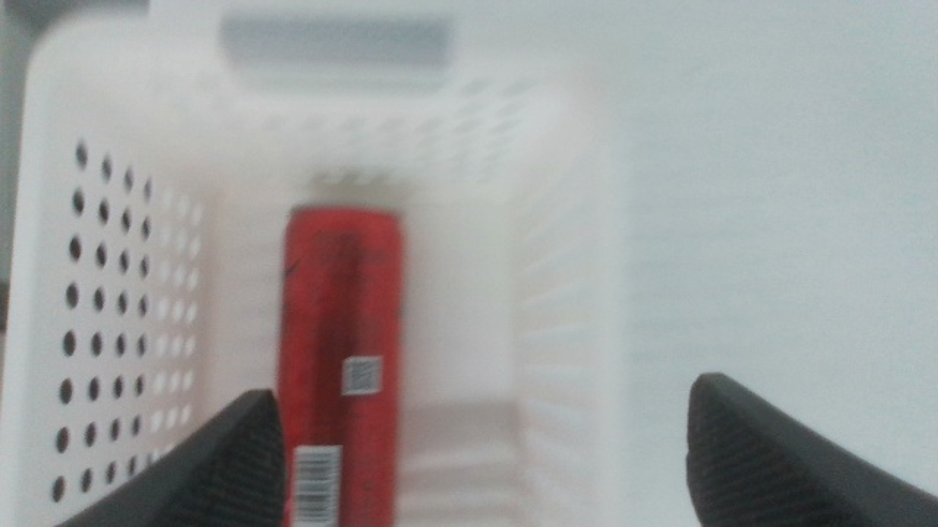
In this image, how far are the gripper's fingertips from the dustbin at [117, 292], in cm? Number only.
18
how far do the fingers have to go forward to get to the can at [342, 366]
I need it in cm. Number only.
12
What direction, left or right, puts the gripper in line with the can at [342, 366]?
left
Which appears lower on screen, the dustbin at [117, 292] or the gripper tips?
the gripper tips
